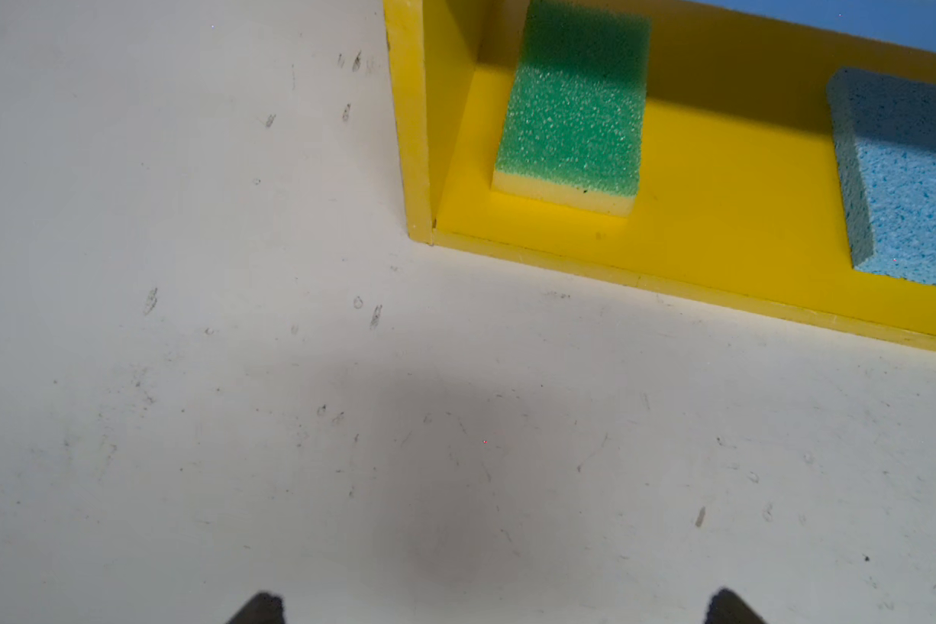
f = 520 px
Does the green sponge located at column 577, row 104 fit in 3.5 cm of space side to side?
no
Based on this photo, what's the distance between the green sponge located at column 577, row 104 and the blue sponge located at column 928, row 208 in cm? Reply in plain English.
The 3D distance between the green sponge located at column 577, row 104 and the blue sponge located at column 928, row 208 comes to 17.7 cm.
